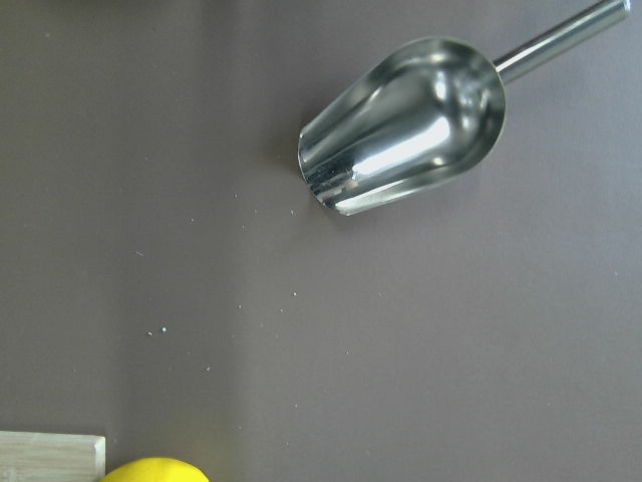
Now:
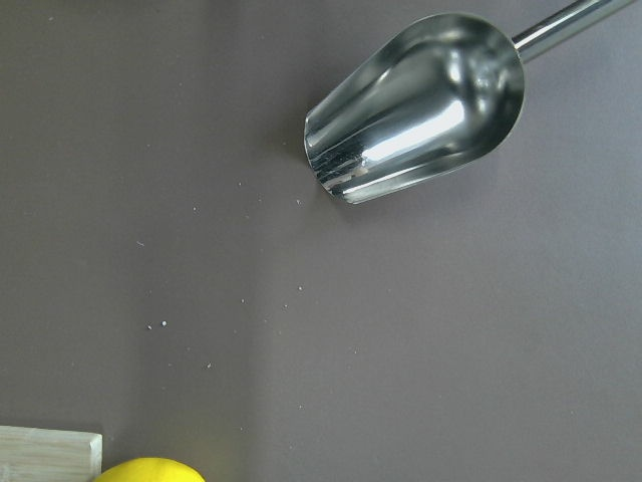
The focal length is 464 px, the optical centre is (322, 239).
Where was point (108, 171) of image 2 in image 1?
[108, 183]
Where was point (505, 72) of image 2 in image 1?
[487, 92]
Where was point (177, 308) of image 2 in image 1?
[176, 315]
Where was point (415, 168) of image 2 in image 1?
[404, 181]
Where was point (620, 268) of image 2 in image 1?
[592, 272]
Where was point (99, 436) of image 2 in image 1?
[103, 438]
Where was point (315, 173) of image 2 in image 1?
[308, 185]
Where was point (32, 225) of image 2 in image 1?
[33, 236]
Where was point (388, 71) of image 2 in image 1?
[379, 90]
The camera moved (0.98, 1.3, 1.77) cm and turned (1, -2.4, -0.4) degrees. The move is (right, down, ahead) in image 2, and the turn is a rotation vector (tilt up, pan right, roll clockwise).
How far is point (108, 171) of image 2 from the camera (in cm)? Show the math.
Match in image 1: (108, 183)
Lens distortion: small
With the camera's turn undone = (108, 183) rotated by (-1, 2.4, 0.4) degrees = (132, 191)
Disparity in x = 132 - 108 = 24 px
Pixels from centre = 132 - 322 = -190 px
Depth = (focal length * move right - pixels from centre * move ahead) / disparity = (464 * 0.98 - (-190) * 1.77) / 24 = (454.72 - (-336.3)) / 24 = 791.02 / 24 = 33.0 cm
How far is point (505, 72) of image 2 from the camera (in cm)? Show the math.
Match in image 1: (487, 92)
Lens distortion: small
With the camera's turn undone = (487, 92) rotated by (-1, 2.4, 0.4) degrees = (509, 100)
Disparity in y = 100 - 72 = 28 px
Pixels from centre = 100 - 239 = -139 px
Depth = (focal length * move down - pixels from centre * move ahead) / disparity = (464 * 1.3 - (-139) * 1.77) / 28 = (603.2 - (-246.03)) / 28 = 849.23 / 28 = 30.3 cm
